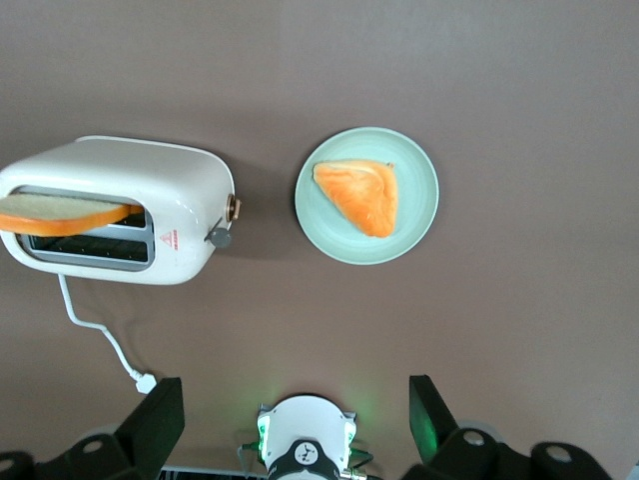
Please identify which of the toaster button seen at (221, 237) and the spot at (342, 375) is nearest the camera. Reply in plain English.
Going with the toaster button seen at (221, 237).

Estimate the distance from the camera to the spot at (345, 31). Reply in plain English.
Close to 47.1 cm.

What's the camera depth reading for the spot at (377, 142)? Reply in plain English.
Depth: 51.9 cm.

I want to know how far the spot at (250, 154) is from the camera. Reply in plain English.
53.5 cm.

